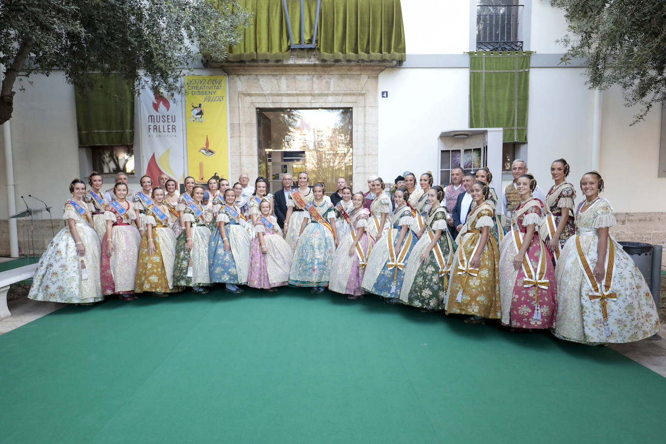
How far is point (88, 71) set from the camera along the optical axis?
6652 mm

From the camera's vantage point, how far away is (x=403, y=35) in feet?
25.9

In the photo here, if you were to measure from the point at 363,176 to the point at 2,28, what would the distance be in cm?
620

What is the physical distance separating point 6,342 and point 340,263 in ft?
11.5

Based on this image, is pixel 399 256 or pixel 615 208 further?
pixel 615 208

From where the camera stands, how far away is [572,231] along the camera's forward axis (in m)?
3.94

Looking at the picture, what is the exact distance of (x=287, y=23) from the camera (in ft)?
25.7

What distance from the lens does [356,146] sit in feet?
27.3

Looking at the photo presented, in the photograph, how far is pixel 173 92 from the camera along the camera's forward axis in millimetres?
7223

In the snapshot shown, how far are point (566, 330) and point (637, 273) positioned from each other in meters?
0.77

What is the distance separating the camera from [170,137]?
8.17 m

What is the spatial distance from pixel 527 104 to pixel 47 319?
30.1 ft

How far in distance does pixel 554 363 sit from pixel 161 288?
173 inches

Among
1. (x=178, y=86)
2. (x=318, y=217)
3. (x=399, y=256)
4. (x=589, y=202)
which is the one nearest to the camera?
(x=589, y=202)

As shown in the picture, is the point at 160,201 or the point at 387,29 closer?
the point at 160,201

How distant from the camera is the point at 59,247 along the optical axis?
176 inches

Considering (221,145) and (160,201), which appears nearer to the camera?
(160,201)

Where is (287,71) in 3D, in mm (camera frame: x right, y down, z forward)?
(-995, -3258, 8117)

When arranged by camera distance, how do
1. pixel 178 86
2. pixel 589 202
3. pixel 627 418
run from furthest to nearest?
pixel 178 86
pixel 589 202
pixel 627 418

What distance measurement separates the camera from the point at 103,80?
7.98 m

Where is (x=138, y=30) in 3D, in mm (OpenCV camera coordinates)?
(-3000, -2948, 5762)

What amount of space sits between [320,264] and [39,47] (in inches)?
192

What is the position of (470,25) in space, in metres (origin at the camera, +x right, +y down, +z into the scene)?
(3.01, -4.27, 8.15)
